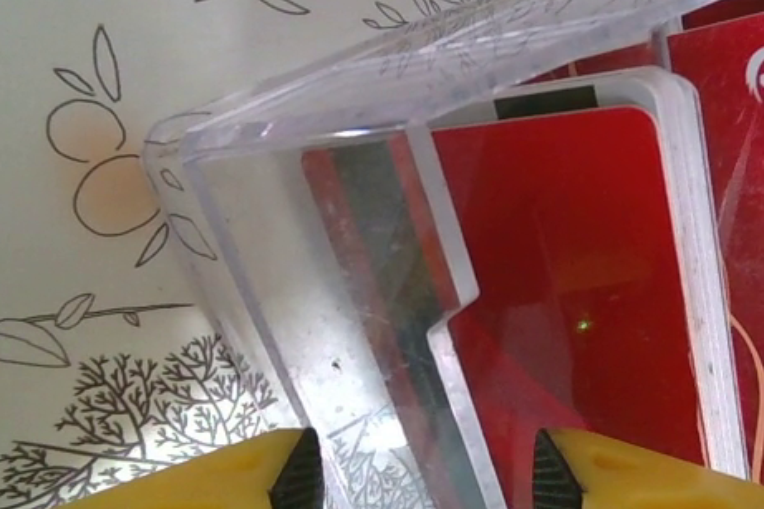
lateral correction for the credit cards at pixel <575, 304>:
Right.
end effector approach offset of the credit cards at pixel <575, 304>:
0.5 centimetres.
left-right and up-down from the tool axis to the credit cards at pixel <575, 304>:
2.0 centimetres right and 2.3 centimetres up.
